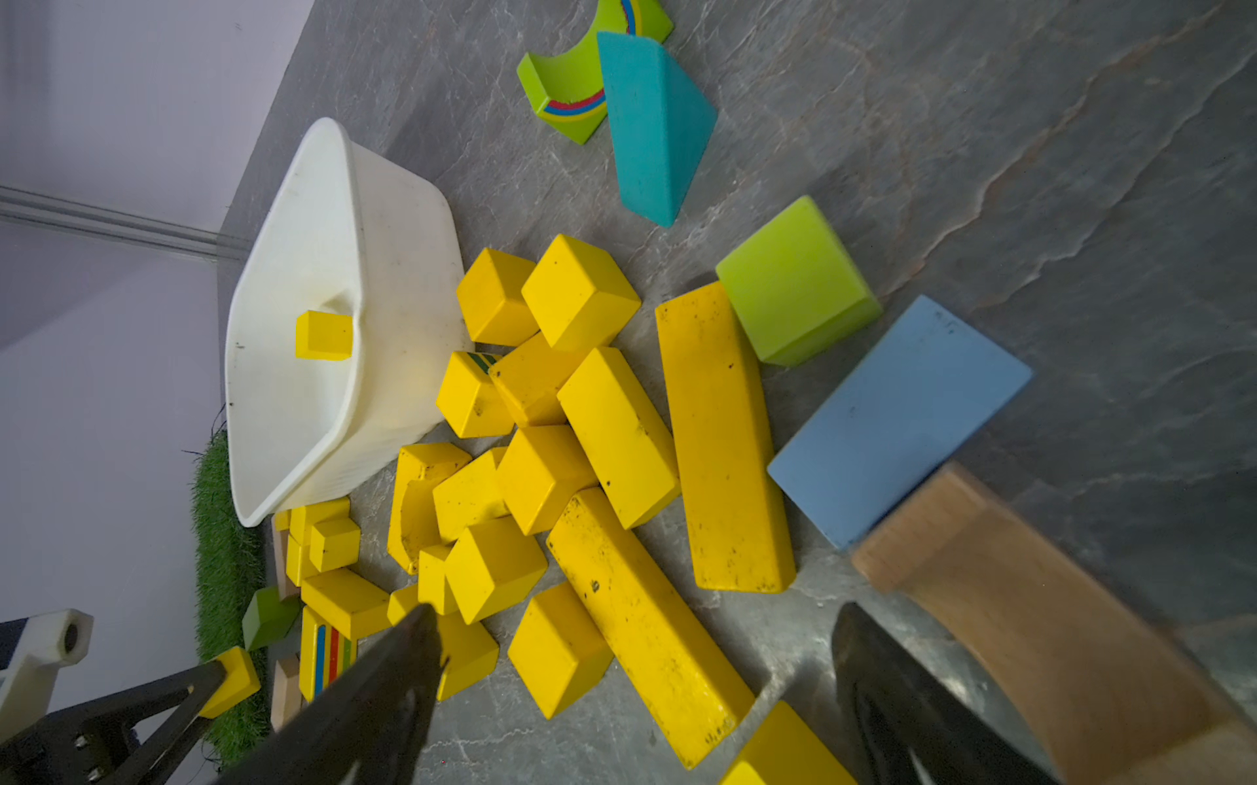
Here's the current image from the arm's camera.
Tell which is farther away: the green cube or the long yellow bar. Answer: the long yellow bar
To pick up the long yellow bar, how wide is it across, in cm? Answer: 3.2 cm
